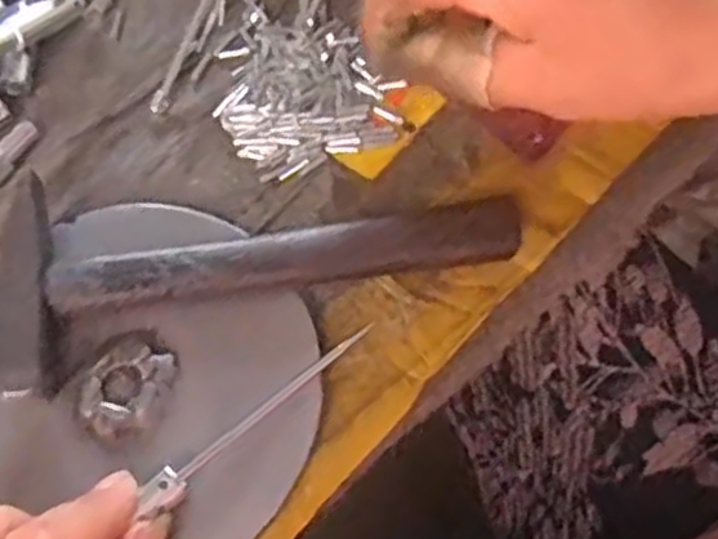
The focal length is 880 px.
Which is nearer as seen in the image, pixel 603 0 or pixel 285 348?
pixel 603 0

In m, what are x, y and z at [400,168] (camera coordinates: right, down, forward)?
(0.015, -0.037, 0.325)

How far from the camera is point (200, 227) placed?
12.21 inches

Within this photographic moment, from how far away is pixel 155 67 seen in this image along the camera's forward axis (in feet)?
1.12

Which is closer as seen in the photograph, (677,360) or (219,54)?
(219,54)

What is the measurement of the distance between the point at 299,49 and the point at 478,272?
4.39 inches

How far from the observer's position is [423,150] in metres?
0.33

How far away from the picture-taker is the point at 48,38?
345 millimetres

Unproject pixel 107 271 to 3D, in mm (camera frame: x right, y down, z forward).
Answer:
(-82, 1, 285)

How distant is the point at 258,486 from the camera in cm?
28.4

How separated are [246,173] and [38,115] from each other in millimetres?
84

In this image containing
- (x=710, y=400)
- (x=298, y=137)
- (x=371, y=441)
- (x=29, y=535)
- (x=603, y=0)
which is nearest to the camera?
(x=29, y=535)

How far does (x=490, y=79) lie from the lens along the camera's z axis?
292 mm

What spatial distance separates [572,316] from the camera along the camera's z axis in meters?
0.45

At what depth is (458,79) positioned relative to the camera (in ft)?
0.98

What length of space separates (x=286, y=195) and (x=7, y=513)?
14.1 cm

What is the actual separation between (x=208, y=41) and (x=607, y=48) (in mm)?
155

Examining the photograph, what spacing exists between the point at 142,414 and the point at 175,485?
0.089 feet

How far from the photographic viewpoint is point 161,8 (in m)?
0.36

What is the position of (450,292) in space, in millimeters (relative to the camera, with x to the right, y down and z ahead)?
(32, 8, 308)

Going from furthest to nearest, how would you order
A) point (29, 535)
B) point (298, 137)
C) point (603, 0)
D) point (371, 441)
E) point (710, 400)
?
point (710, 400) > point (298, 137) > point (371, 441) > point (603, 0) > point (29, 535)

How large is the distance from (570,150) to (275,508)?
6.49 inches

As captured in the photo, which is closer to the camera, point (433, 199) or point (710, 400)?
point (433, 199)
